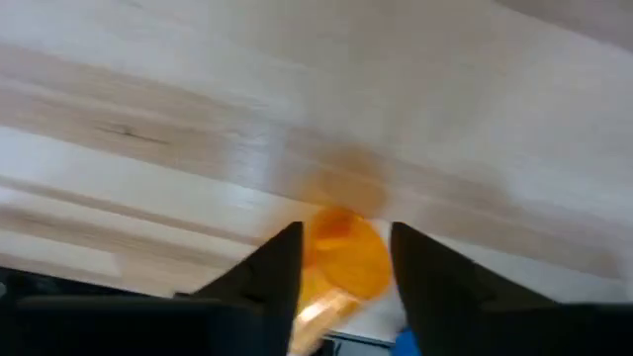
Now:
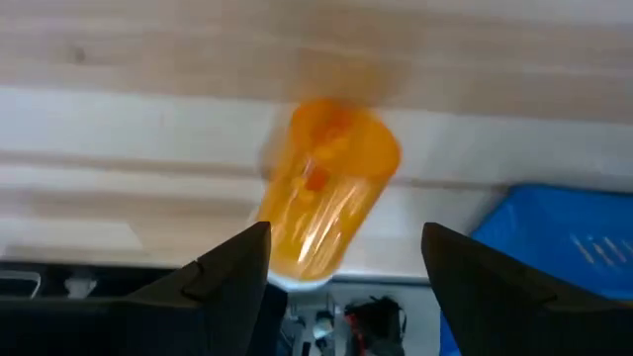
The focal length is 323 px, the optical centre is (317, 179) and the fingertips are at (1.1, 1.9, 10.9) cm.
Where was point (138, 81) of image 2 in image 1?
[176, 160]
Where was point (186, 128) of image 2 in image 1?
[201, 199]
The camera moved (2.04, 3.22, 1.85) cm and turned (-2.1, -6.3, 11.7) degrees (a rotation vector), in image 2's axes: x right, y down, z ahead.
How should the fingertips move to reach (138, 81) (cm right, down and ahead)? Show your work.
Match in image 1: (176, 160)
Lens distortion: small
Corrected for the turn = (176, 160) rotated by (2.1, 6.3, -11.7) degrees = (214, 174)
Shift in y = 174 - 81 = 93 px
Pixels from centre = 174 - 179 = -5 px
Depth = (focal length × move down - pixels from centre × move ahead) / shift = (323 × 3.22 - (-5) × 1.85) / 93 = (1040.06 - (-9.25)) / 93 = 1049.31 / 93 = 11.3 cm
Right of the camera = (x - centre x) × depth / focal length = (138 - 317) × 11.3 / 323 = -6.3 cm
Down from the camera = (y - centre y) × depth / focal length = (81 - 179) × 11.3 / 323 = -3.4 cm
Offset = (right, down, depth) - fingertips = (-6.3, -3.4, 11.3) - (1.1, 1.9, 10.9) = (-7.4, -5.3, 0.4) cm
If I closed now, would that point be between the fingertips? no
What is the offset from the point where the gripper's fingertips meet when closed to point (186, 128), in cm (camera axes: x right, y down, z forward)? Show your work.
Match in image 1: (201, 199)
Lens distortion: small
Corrected for the turn = (201, 199) rotated by (2.1, 6.3, -11.7) degrees = (245, 206)
Shift in y = 206 - 128 = 78 px
Pixels from centre = 206 - 179 = 27 px
Depth = (focal length × move down - pixels from centre × move ahead) / shift = (323 × 3.22 - 27 × 1.85) / 78 = (1040.06 - 49.95) / 78 = 990.11 / 78 = 12.7 cm
Right of the camera = (x - centre x) × depth / focal length = (186 - 317) × 12.7 / 323 = -5.2 cm
Down from the camera = (y - centre y) × depth / focal length = (128 - 179) × 12.7 / 323 = -2.0 cm
Offset = (right, down, depth) - fingertips = (-5.2, -2.0, 12.7) - (1.1, 1.9, 10.9) = (-6.3, -3.9, 1.8) cm
If I closed now, would that point be between the fingertips? no
